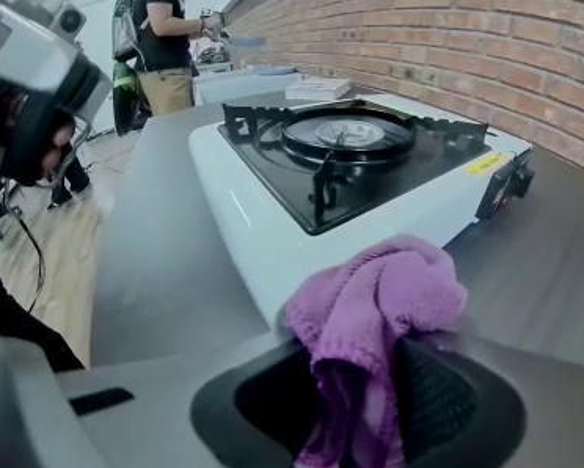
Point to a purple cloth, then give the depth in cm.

x=371, y=307, 9 cm

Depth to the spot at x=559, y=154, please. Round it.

about 29 cm

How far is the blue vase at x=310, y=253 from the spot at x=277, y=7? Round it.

I don't see the blue vase anywhere in the frame.

